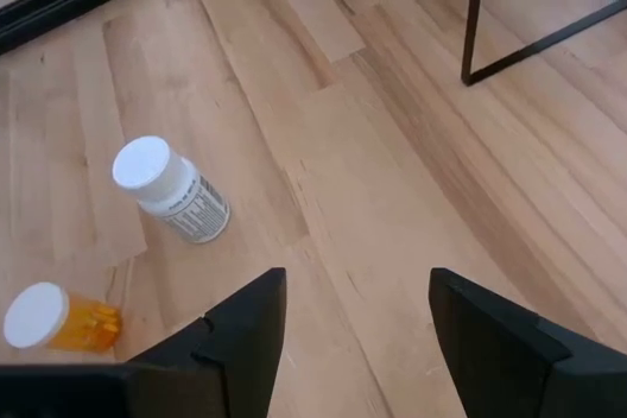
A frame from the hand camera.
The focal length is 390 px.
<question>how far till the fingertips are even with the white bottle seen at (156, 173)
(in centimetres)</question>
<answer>Still 15.6 cm.</answer>
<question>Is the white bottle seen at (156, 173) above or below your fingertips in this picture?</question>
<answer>The white bottle seen at (156, 173) appears above the fingertips in the picture.</answer>
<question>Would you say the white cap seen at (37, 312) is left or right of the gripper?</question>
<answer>The answer is left.</answer>
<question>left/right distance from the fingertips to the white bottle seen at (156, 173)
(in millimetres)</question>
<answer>Around 124 mm left.</answer>
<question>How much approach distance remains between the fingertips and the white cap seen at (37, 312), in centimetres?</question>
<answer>12.7 cm from the fingertips.</answer>
